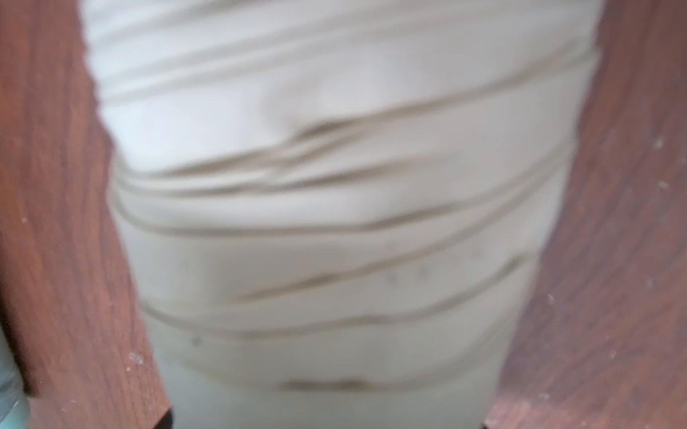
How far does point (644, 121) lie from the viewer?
6.4cm

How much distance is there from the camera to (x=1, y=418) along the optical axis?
0.386 feet

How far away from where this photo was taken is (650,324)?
3.23 inches

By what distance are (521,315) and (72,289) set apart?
138 mm

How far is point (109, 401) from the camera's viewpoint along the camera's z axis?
0.133 meters

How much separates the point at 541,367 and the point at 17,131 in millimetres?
153

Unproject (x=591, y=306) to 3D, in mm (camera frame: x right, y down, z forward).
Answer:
(58, 20, 82)

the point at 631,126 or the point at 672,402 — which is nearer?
the point at 631,126

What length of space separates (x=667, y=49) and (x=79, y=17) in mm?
116

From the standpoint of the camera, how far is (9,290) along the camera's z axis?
0.371ft

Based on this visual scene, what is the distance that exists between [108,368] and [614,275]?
0.163m

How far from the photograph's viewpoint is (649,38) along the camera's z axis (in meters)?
0.058

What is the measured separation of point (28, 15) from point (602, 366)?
16.0cm

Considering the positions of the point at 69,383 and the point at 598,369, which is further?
the point at 69,383

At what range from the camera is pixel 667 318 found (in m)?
0.081

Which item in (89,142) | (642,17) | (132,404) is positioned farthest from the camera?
(132,404)

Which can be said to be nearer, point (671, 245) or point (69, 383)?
point (671, 245)

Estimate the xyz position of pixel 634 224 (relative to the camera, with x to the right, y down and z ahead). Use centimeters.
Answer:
(6.0, 0.2, 7.2)

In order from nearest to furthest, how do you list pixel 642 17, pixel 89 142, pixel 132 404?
pixel 642 17, pixel 89 142, pixel 132 404

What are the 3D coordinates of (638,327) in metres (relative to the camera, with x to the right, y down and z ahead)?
(0.069, 0.025, 0.083)

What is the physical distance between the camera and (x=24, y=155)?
0.287ft

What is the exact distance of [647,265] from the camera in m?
0.076

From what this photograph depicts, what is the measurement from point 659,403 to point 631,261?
1.73 inches
